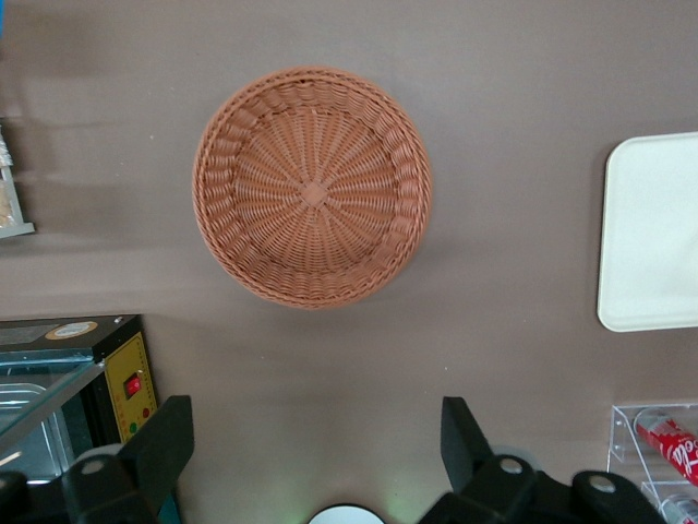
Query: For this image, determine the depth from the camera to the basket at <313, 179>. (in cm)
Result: Roughly 55.8 cm
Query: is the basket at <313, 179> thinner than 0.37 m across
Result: Yes
